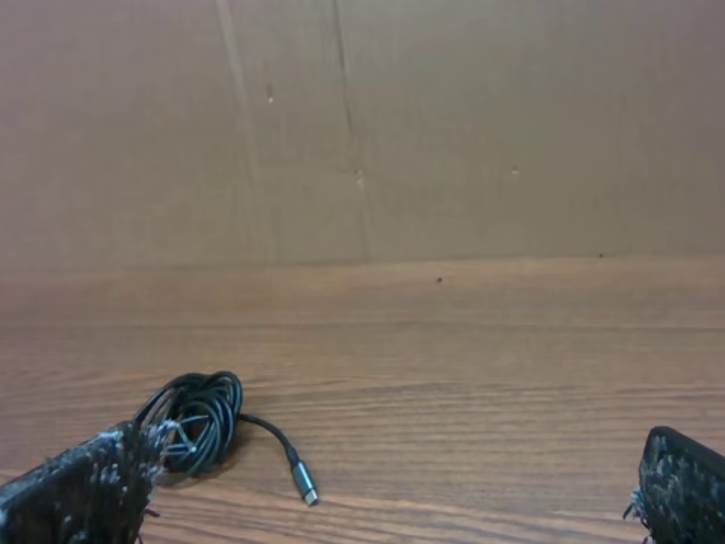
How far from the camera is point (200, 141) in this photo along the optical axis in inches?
25.80

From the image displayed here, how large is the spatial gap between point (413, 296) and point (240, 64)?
1.140 feet

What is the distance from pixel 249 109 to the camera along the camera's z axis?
0.62 m

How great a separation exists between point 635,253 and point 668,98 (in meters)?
0.18

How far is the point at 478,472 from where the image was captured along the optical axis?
0.32 metres

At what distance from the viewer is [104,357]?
0.54 metres

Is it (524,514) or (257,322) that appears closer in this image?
(524,514)

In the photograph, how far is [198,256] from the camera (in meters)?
0.73

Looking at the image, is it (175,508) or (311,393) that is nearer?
(175,508)

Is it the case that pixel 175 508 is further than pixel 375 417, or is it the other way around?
pixel 375 417

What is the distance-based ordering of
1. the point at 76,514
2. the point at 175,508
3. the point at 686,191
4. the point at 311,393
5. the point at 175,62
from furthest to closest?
the point at 175,62, the point at 686,191, the point at 311,393, the point at 175,508, the point at 76,514

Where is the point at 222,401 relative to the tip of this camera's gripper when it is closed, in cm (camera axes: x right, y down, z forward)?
(-11.0, 6.1, 27.7)

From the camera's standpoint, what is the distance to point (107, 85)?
65.7 centimetres

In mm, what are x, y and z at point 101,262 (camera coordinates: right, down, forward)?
(-394, -15, 779)

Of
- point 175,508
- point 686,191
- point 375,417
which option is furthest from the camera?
point 686,191

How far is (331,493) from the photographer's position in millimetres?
322

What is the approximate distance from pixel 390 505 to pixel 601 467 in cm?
13.7

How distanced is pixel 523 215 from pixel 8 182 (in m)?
0.74

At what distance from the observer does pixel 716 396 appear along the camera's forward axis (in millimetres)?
338

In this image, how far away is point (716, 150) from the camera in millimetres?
499

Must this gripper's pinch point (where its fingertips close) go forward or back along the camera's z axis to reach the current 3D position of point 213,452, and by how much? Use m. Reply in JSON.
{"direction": "forward", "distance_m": 0.258}

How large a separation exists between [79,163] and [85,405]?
1.321 feet

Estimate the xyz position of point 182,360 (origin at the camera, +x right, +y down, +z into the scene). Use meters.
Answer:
(-0.178, 0.088, 0.505)

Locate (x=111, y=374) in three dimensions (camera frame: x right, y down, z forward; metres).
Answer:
(-0.245, 0.100, 0.502)

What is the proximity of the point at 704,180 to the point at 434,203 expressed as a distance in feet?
1.01

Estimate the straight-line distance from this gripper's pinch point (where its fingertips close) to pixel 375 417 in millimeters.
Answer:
298

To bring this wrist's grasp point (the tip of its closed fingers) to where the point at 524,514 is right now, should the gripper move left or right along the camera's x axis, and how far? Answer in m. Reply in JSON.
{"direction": "right", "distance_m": 0.088}
